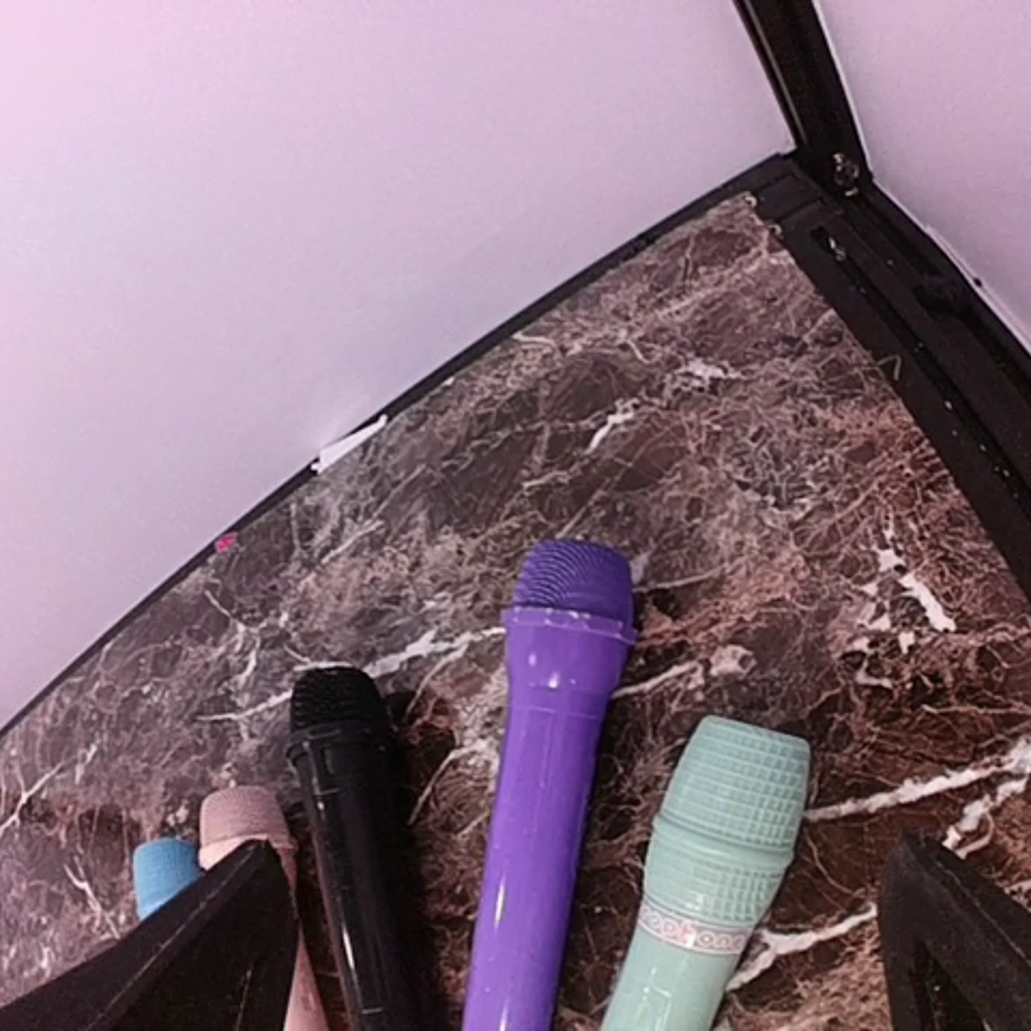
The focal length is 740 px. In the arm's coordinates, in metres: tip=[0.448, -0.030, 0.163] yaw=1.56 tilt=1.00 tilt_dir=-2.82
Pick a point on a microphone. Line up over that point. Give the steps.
Microphone: at (727, 821)
Going straight down, the gripper lands at: (797, 868)
Offset right in the image ≈ -0.015 m
Offset up in the image ≈ 0.016 m
Image right, in the arm's axes = (cos(yaw), sin(yaw)) = (cos(1.56), sin(1.56)) = (0.011, 1.000)
Image up, in the arm's axes = (-sin(yaw), cos(yaw)) = (-1.000, 0.011)
Move = offset right · image right + offset up · image up = -0.015 · (0.011, 1.000) + 0.016 · (-1.000, 0.011) = (-0.016, -0.015) m
New position = tip + move = (0.448, -0.030) + (-0.016, -0.015) = (0.432, -0.045) m
Length of the move = √((-0.016)² + (-0.015)²) = 0.022 m
Lined up before the move (within 0.02 m)? 0.022 ≥ 0.02, so no
